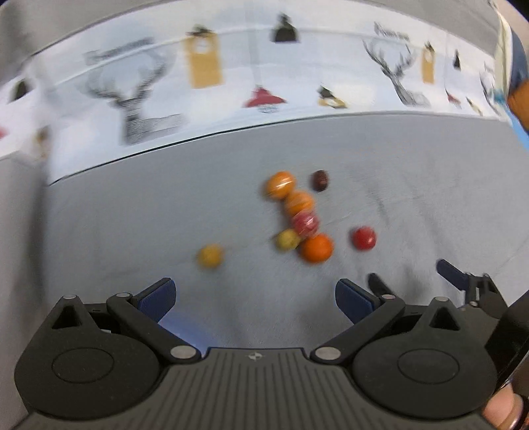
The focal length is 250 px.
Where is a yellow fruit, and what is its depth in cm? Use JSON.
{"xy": [210, 257], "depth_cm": 27.5}
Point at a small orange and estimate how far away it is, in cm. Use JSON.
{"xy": [281, 184], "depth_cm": 31.6}
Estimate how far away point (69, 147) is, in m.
0.358
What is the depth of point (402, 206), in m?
0.328
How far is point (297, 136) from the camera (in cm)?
38.9
